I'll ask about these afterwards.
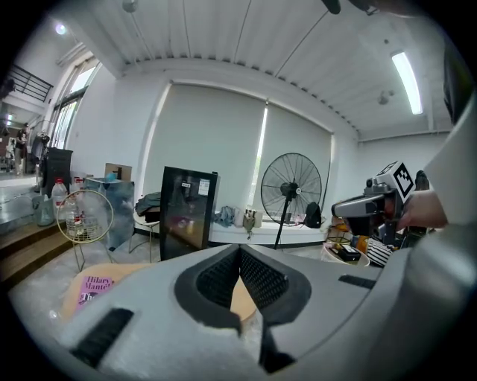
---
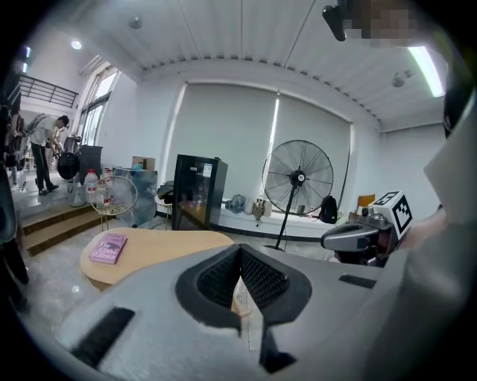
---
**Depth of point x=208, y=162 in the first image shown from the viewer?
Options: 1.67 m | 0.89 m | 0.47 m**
1.67 m

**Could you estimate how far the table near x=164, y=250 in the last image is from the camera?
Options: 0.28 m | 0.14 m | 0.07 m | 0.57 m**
0.57 m

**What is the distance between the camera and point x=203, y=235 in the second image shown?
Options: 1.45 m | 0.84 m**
0.84 m

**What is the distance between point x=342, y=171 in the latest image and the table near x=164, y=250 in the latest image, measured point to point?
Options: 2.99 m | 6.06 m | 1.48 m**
2.99 m

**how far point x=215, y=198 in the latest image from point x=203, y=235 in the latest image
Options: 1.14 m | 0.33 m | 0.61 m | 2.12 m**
0.33 m

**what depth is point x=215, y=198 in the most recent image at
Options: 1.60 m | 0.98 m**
0.98 m

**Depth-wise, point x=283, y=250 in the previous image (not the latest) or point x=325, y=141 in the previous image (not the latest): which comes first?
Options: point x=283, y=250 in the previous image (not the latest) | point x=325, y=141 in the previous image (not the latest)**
point x=283, y=250 in the previous image (not the latest)

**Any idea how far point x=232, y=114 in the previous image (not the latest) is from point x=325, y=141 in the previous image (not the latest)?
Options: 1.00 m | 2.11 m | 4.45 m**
2.11 m

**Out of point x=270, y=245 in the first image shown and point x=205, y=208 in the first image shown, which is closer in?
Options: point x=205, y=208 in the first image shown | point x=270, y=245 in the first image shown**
point x=205, y=208 in the first image shown

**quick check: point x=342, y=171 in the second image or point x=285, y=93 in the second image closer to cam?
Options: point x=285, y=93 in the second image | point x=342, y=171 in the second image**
point x=285, y=93 in the second image

